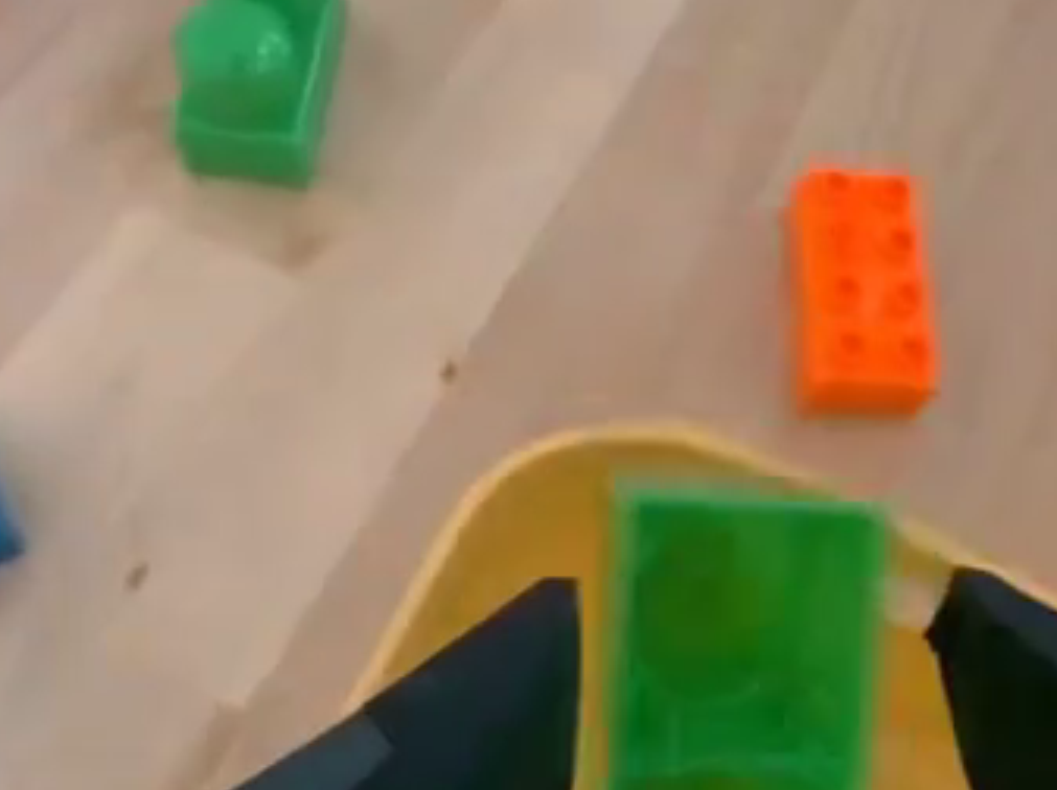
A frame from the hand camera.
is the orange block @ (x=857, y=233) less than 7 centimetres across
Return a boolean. true
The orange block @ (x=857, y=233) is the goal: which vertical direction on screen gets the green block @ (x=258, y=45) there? down
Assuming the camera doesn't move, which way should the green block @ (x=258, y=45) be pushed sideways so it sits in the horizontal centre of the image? right
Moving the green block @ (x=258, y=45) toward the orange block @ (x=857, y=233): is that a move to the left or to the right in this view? right
